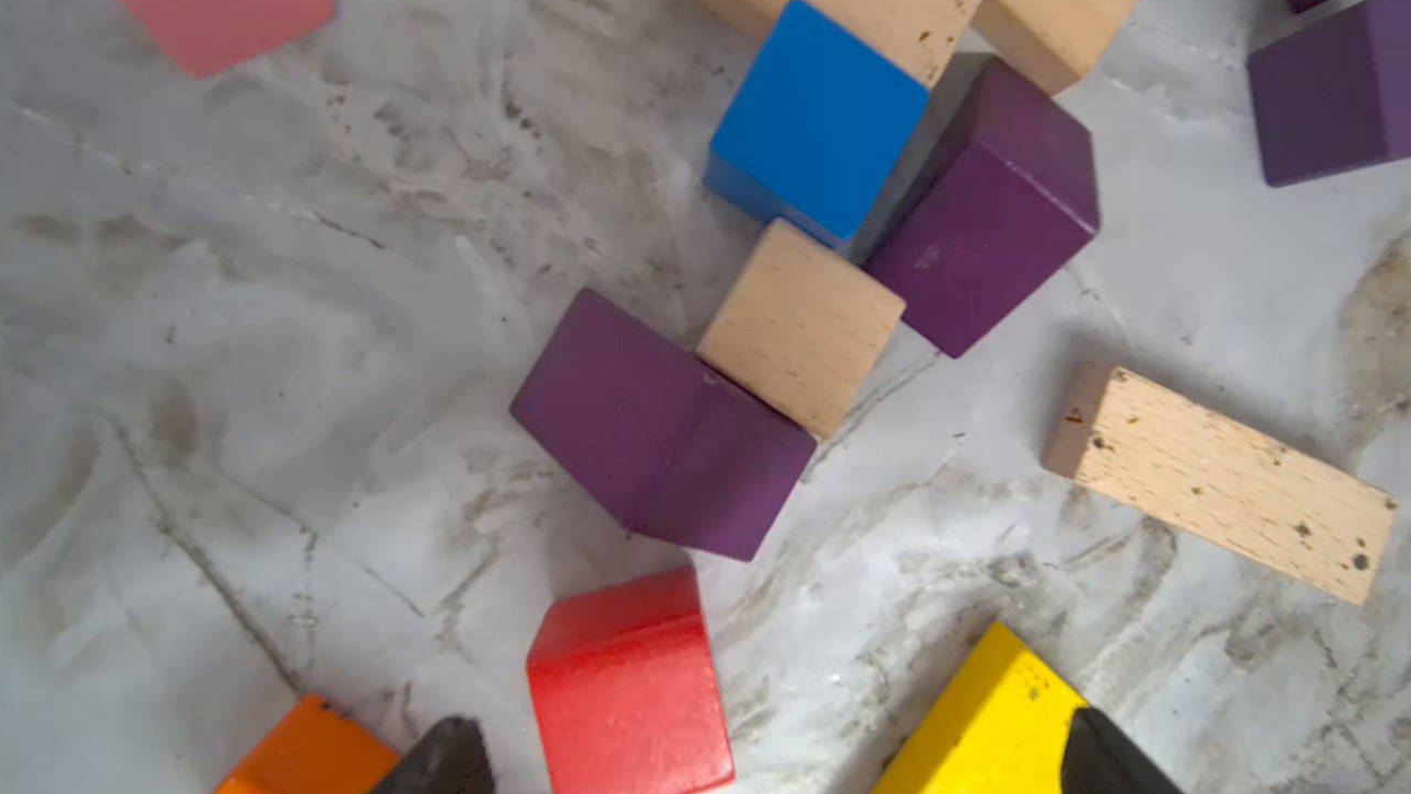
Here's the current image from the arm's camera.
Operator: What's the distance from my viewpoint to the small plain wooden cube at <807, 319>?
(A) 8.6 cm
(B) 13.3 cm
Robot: (B) 13.3 cm
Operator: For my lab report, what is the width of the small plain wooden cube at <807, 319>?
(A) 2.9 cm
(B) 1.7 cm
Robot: (A) 2.9 cm
